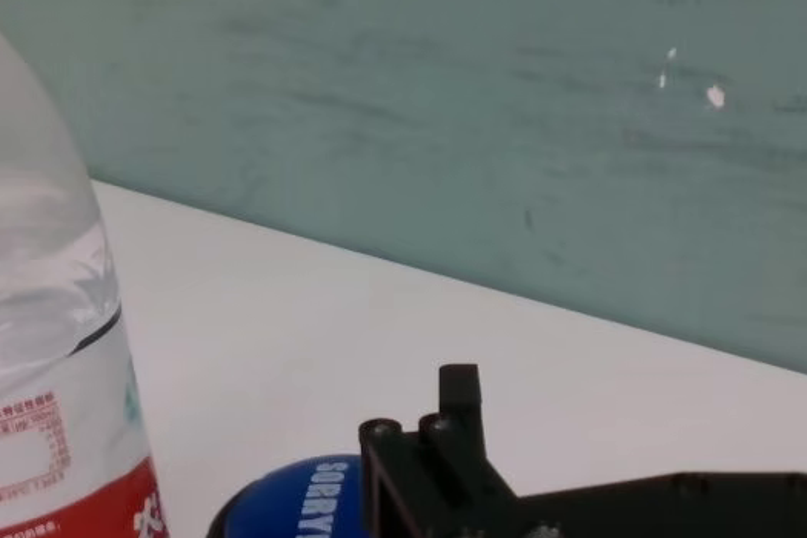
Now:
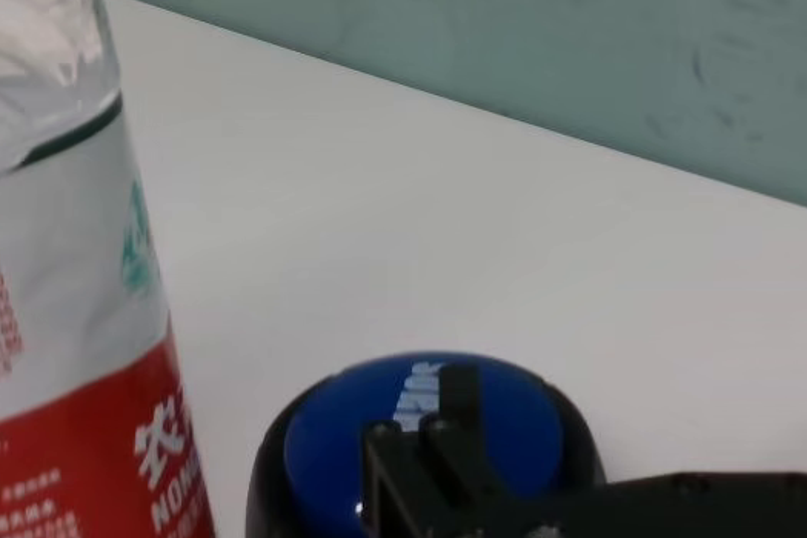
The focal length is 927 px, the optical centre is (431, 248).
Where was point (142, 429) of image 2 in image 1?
[138, 514]
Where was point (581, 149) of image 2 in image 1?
[447, 284]
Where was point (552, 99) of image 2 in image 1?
[422, 244]
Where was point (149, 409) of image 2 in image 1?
[142, 501]
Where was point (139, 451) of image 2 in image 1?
[136, 529]
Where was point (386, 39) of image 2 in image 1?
[281, 198]
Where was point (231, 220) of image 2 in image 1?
[158, 365]
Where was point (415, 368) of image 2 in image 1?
[319, 467]
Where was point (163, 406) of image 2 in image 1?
[150, 499]
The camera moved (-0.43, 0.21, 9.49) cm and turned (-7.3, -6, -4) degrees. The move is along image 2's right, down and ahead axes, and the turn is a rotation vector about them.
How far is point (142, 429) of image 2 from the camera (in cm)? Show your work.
In image 1: (138, 514)
Lens distortion: small
Corrected for the turn = (138, 514) rotated by (7.3, 6, 4) degrees = (235, 368)
Shift in x = 235 − 142 = 93 px
Pixels from centre = 235 − 431 = -196 px
Depth = (focal length × move right − pixels from centre × move ahead) / shift = (927 × (-0.43) − (-196) × 9.49) / 93 = (-398.61 − (-1860.04)) / 93 = 1461.43 / 93 = 15.7 cm
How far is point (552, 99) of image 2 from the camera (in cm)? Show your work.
In image 1: (422, 244)
Lens distortion: small
Corrected for the turn = (422, 244) rotated by (7.3, 6, 4) degrees = (524, 128)
Shift in y = 128 − 99 = 29 px
Pixels from centre = 128 − 248 = -120 px
Depth = (focal length × move down − pixels from centre × move ahead) / shift = (927 × 0.21 − (-120) × 9.49) / 29 = (194.67 − (-1138.8)) / 29 = 1333.47 / 29 = 46.0 cm
